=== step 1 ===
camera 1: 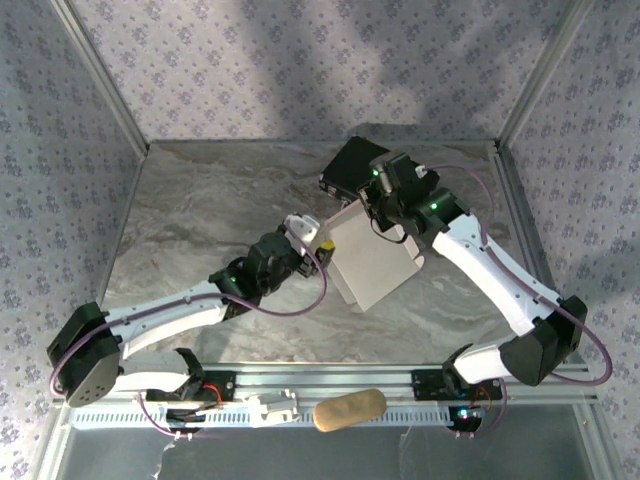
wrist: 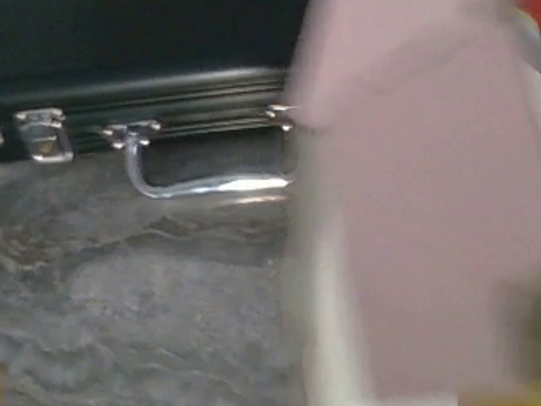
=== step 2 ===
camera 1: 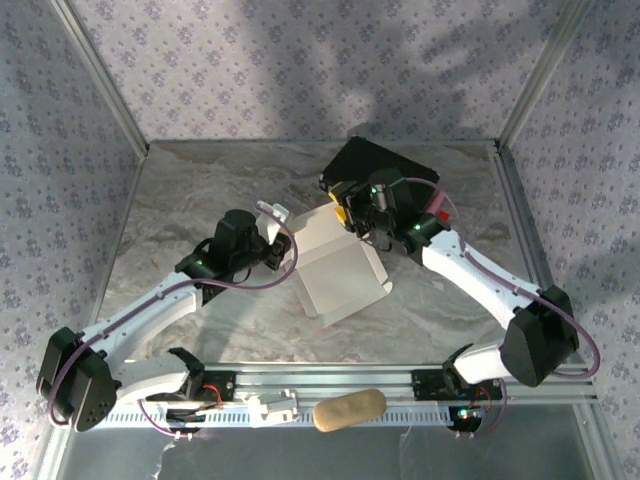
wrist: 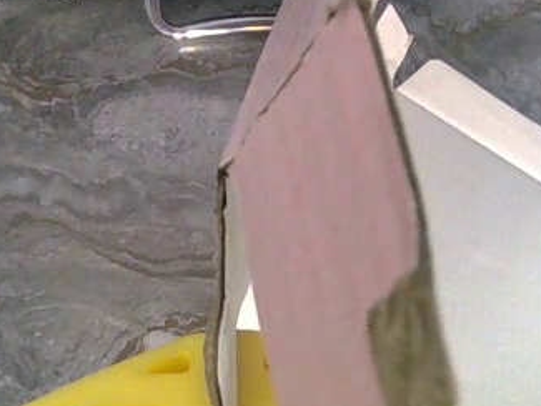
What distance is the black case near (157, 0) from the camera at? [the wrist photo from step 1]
roughly 38.5 centimeters
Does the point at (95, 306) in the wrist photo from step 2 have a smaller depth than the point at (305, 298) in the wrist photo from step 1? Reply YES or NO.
YES
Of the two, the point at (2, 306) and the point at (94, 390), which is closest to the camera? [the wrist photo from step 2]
the point at (94, 390)
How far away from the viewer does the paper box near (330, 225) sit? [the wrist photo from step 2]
roughly 5.6 centimeters
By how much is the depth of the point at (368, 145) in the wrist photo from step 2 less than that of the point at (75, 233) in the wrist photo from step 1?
30.9 centimeters
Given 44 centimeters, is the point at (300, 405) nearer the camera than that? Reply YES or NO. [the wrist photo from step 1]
YES
